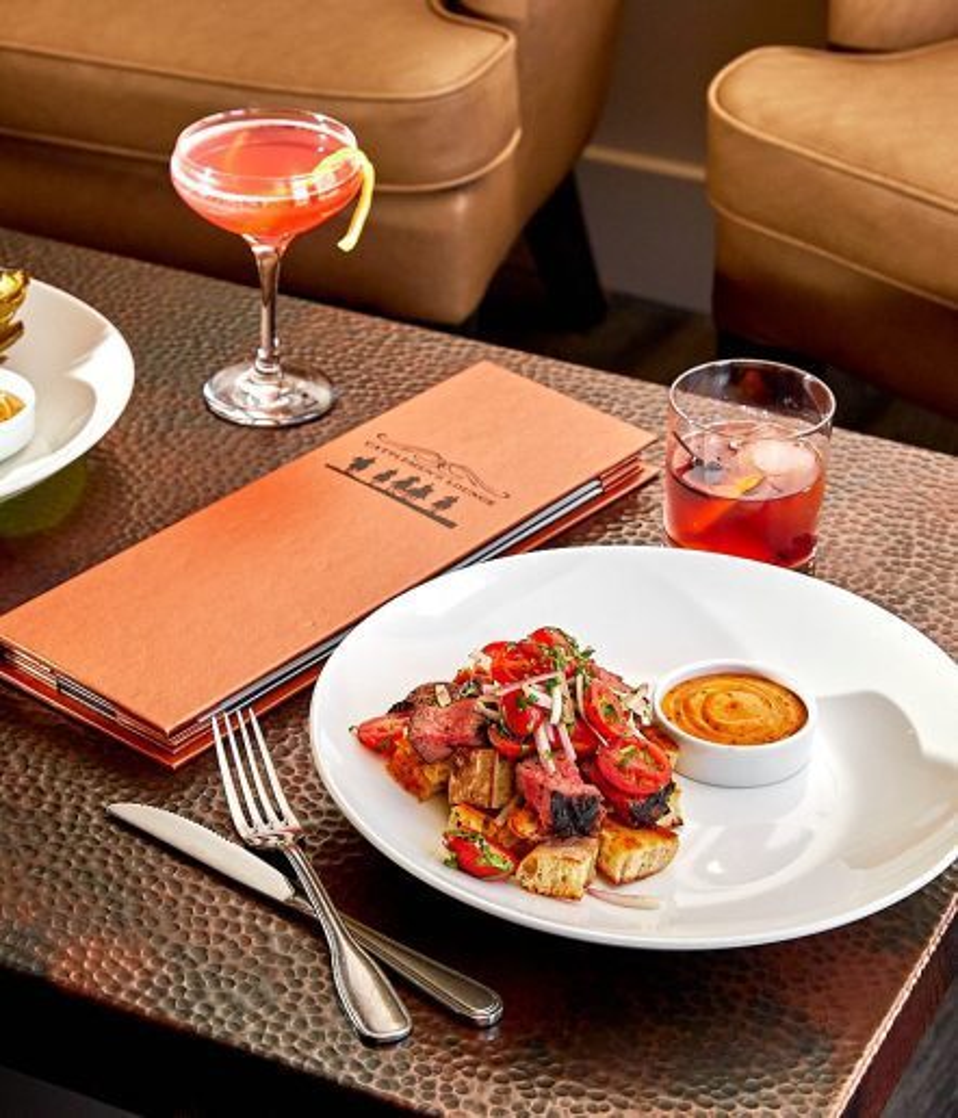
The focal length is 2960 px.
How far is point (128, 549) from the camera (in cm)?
150.6
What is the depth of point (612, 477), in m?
1.570
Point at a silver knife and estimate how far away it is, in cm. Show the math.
Position in the image: (285, 891)
Endpoints: (111, 804), (501, 1012)
Apparent span = √((501 - 111)² + (1012 - 804)²) = 442 px
Physical span ≈ 19.2 cm
Distance from the camera = focal length × physical span / apparent span = 2960 × 19.2 / 442 = 128.6 cm
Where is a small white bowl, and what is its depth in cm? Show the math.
Position in the image: (738, 757)
Endpoints: (653, 705), (809, 759)
Apparent span = √((809 - 653)² + (759 - 705)²) = 165 px
Physical span ≈ 7.4 cm
Distance from the camera = focal length × physical span / apparent span = 2960 × 7.4 / 165 = 132.8 cm
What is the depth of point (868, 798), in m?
1.312
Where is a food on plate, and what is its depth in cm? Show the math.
Position in the image: (536, 765)
Endpoints: (402, 700), (675, 835)
Apparent span = √((675 - 402)² + (835 - 700)²) = 305 px
Physical span ≈ 13.1 cm
Distance from the camera = focal length × physical span / apparent span = 2960 × 13.1 / 305 = 127.1 cm
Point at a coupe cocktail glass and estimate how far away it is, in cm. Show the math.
Position in the image: (269, 213)
Endpoints: (269, 425), (272, 109)
Apparent span = √((272 - 269)² + (425 - 109)²) = 316 px
Physical span ≈ 17.4 cm
Distance from the camera = focal length × physical span / apparent span = 2960 × 17.4 / 316 = 163.0 cm
